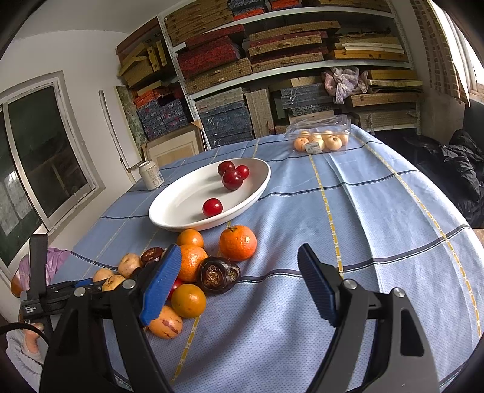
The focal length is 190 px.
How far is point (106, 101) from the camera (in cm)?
115.8
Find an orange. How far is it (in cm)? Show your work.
Location: (238, 242)
Edges: (218, 243), (256, 243)
Apparent size = 256 - 218 = 38 px
Actual size ≈ 4.6 cm
Distance = focal length × actual size / apparent size = 190 × 4.6 / 38 = 23.0 cm
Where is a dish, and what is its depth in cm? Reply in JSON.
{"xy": [169, 209], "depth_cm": 37.9}
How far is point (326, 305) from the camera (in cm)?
6.5
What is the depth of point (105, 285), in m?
0.17
